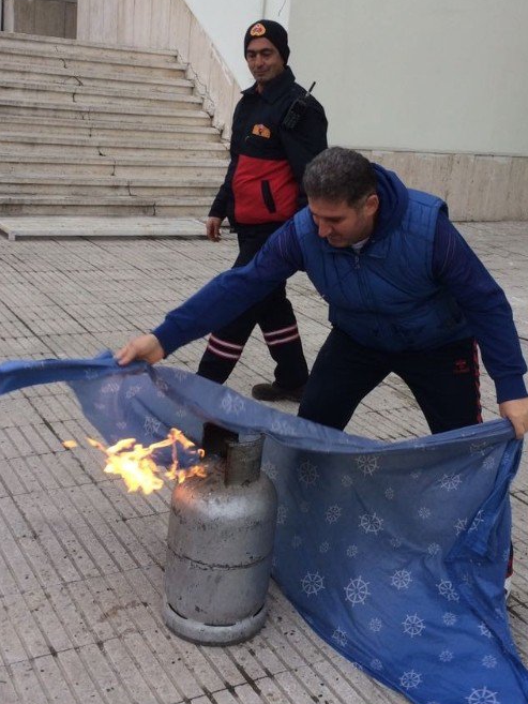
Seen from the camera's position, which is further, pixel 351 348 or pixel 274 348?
pixel 274 348

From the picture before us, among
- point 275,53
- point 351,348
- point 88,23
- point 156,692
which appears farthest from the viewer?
point 88,23

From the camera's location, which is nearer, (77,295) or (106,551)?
(106,551)

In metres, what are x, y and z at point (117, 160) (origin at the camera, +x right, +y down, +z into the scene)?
(-1.78, -2.33, 10.85)

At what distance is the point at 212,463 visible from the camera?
3.02 metres

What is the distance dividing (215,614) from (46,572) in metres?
0.73

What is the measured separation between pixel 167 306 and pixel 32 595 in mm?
3814

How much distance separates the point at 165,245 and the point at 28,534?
19.0 ft

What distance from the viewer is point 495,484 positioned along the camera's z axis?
9.45 ft

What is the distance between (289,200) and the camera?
469cm

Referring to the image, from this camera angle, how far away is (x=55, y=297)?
6848 mm

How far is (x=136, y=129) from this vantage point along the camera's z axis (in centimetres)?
1151

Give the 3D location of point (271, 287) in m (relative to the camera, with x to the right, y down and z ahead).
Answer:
(0.03, -0.22, 3.10)

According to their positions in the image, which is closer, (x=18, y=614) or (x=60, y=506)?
(x=18, y=614)

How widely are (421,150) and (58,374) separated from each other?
31.9ft

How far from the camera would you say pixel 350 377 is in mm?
3371

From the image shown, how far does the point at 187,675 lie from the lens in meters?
2.90

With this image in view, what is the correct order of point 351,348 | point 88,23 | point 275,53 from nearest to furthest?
point 351,348 < point 275,53 < point 88,23

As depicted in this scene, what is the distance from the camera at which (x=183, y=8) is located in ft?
41.4

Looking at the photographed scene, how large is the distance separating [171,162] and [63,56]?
2.59 meters

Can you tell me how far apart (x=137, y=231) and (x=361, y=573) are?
6.70 meters

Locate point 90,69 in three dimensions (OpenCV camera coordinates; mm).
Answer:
(-2399, -3904, 12270)

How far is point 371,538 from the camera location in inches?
123
